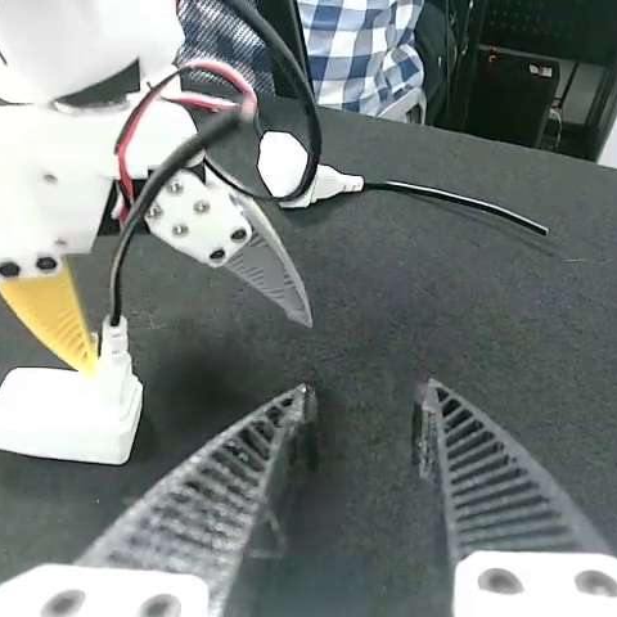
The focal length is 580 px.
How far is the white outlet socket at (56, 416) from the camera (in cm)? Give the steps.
Actual span ≈ 3.3 cm
Edge pixels: (55, 457), (58, 369)
Apparent span = √((58 - 55)² + (457 - 369)²) = 88 px
Distance = focal length × actual span / apparent span = 580 × 3.3 / 88 = 21.8 cm
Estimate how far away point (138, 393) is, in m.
0.224
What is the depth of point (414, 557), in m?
0.199
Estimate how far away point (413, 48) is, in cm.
89.0
